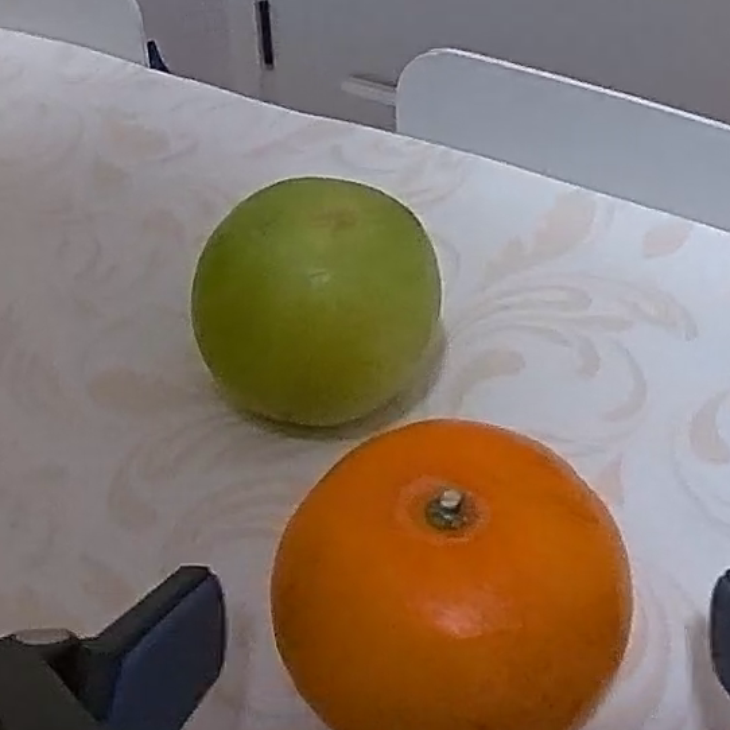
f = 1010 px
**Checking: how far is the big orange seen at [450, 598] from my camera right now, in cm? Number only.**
13.9

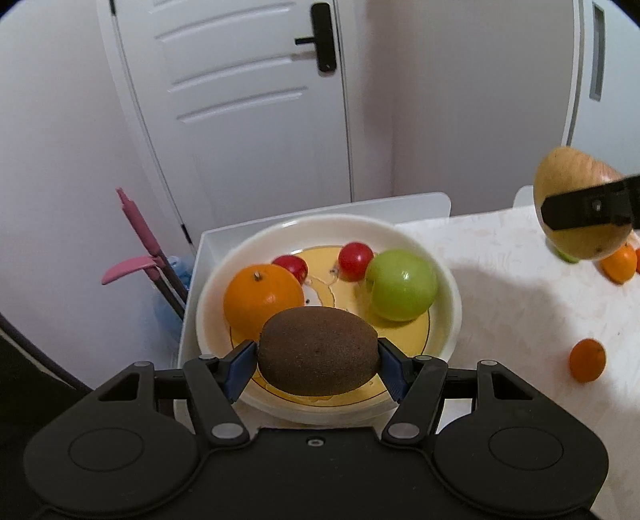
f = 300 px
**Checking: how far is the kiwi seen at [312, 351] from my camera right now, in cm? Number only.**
12.5

